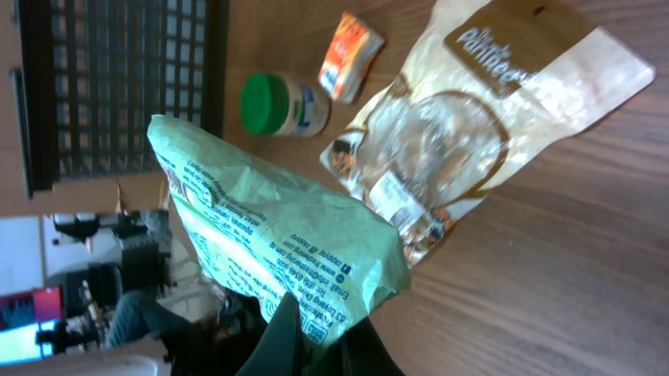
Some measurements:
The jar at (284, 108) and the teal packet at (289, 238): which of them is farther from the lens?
The jar is the more distant one.

